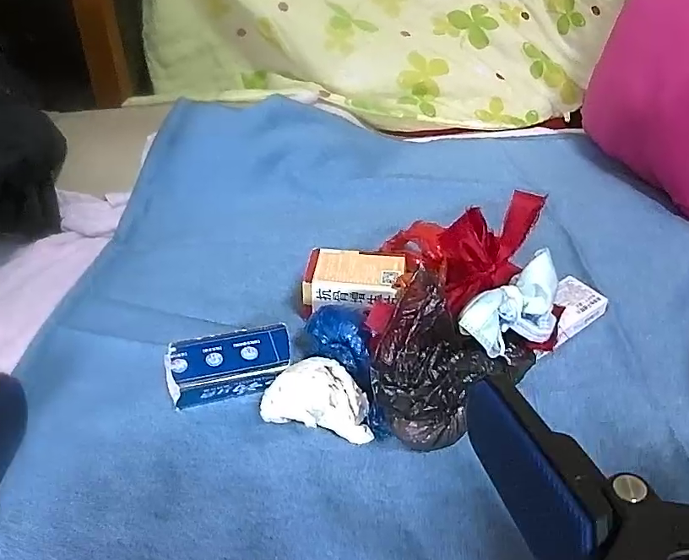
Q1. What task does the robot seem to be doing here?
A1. picking up or sorting cluttered items

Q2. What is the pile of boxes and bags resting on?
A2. The pile is on a blue blanket.

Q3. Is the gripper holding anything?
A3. nothing that can be seen

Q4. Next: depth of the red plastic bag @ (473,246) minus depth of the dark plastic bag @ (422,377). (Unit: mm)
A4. 68 mm

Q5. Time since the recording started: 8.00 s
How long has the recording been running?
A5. 8.00 s

